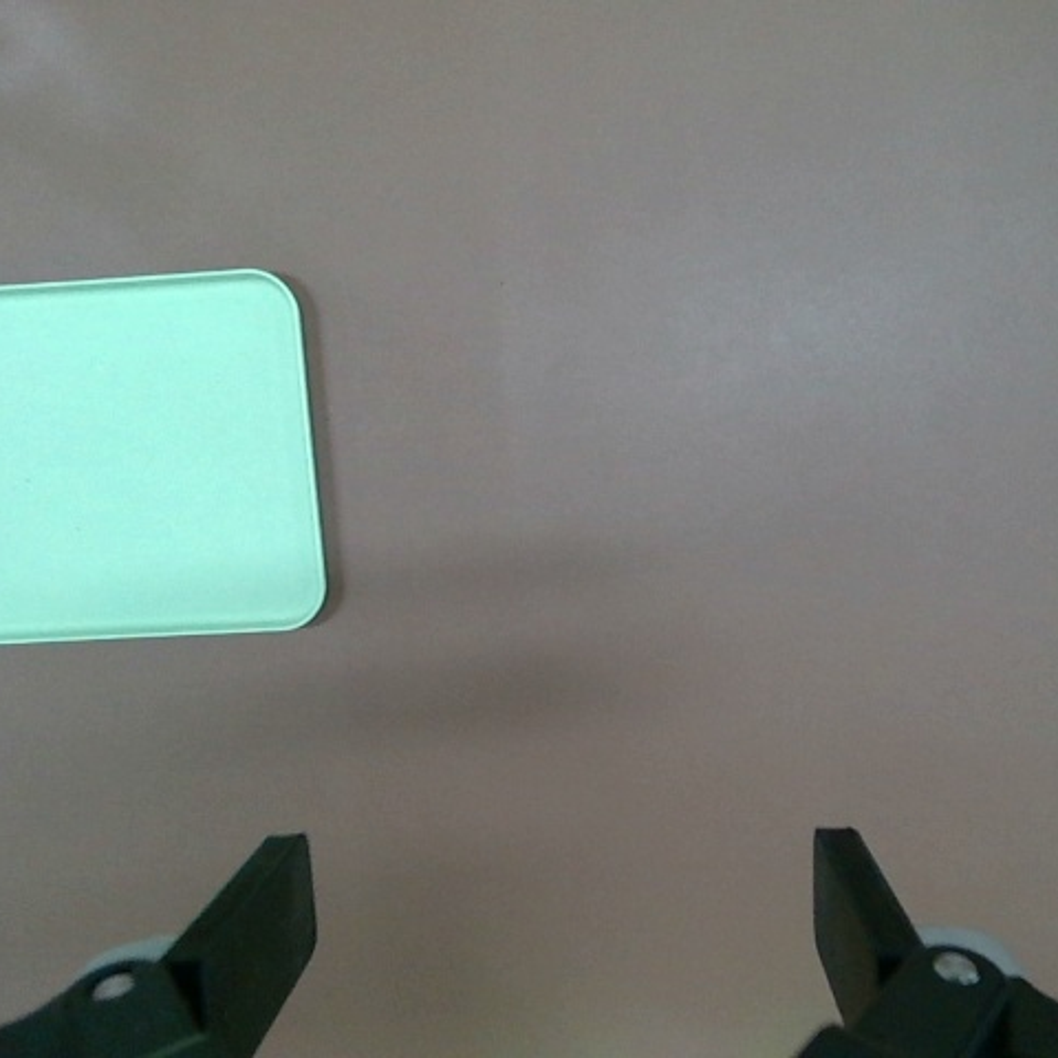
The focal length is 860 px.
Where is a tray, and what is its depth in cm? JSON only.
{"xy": [113, 468], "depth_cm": 63.4}
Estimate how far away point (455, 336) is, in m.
0.615
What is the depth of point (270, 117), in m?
0.602
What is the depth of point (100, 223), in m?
0.615
